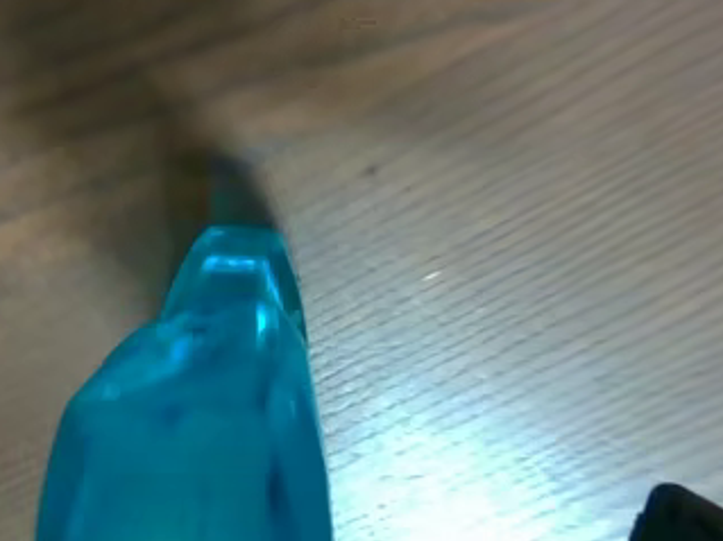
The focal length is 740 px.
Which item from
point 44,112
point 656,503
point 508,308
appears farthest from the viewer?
point 508,308

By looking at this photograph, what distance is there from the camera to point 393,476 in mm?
229

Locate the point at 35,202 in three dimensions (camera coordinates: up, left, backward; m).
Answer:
(0.020, 0.096, -0.206)

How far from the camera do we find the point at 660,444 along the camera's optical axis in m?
0.24

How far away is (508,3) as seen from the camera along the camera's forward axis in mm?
213

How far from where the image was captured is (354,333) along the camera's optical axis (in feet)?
0.73

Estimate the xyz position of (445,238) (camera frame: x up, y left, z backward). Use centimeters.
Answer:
(0.9, -2.4, -22.0)

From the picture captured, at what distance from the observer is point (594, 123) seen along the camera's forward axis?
8.67 inches

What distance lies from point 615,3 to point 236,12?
0.350ft

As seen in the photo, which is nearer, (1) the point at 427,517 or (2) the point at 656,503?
(2) the point at 656,503

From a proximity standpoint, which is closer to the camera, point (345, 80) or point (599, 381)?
point (345, 80)

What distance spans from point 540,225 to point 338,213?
0.06 m

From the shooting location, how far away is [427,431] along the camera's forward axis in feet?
0.75

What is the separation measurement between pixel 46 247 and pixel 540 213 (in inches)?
5.73

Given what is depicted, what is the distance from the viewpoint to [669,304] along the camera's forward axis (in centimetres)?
23.0

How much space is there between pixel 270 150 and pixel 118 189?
46mm

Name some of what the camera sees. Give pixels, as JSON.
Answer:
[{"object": "translucent blue plastic bottle", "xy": [200, 433]}]

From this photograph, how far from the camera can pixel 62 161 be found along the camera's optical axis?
20.6 centimetres
